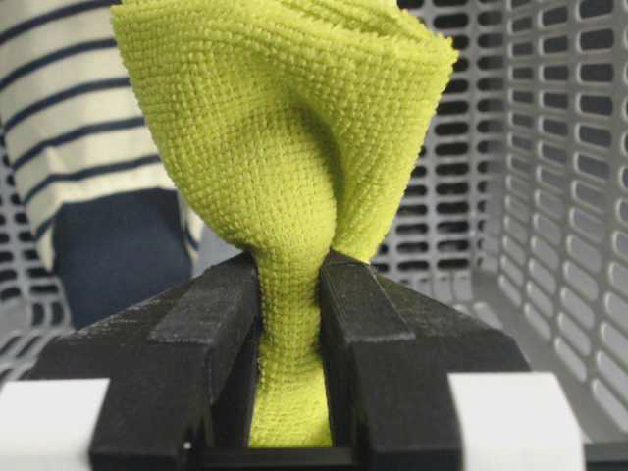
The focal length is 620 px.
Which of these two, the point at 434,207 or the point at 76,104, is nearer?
the point at 76,104

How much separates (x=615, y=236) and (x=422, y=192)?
0.171 metres

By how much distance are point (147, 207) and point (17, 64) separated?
10.5 cm

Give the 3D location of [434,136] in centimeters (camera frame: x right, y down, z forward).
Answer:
(9.7, -7.0, 45.9)

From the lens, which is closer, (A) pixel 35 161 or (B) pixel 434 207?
(A) pixel 35 161

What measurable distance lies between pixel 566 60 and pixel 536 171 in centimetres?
8.0

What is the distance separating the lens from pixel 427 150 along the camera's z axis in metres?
0.464

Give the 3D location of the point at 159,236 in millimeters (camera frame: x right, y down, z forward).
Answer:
(-87, 3, 378)

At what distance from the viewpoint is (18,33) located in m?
0.309

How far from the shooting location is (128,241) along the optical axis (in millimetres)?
377

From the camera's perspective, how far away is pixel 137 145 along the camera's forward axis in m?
0.318

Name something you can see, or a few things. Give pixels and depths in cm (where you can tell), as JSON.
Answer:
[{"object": "small yellow-green terry cloth", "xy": [286, 147]}, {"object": "navy-and-cream striped slipper", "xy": [69, 147], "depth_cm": 31.8}]

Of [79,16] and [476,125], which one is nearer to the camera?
[79,16]

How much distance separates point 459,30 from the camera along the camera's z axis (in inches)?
17.01

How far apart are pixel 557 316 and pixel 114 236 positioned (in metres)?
0.275

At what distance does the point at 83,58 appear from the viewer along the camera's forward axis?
0.309 meters

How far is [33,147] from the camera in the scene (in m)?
0.328

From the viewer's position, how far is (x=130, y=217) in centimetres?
37.4
